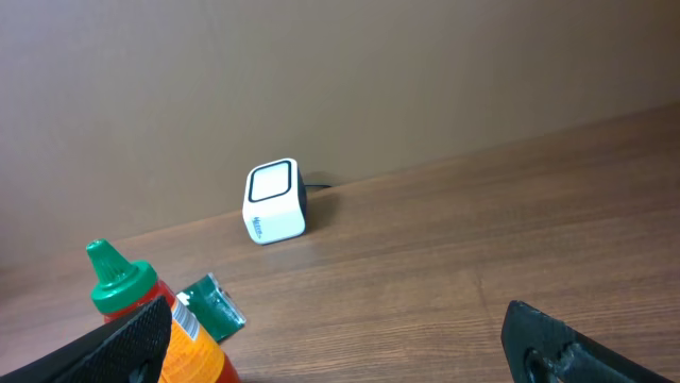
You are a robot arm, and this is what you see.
Question: Tell me which of the spot at pixel (148, 269) and the spot at pixel (244, 115) sits nearer to the lens.
Answer: The spot at pixel (148, 269).

Question: I'd like the distance from the camera to the spot at pixel (509, 116).
Answer: 0.559m.

Question: The spot at pixel (148, 269) and the spot at pixel (244, 115): distance?
Answer: 0.414m.

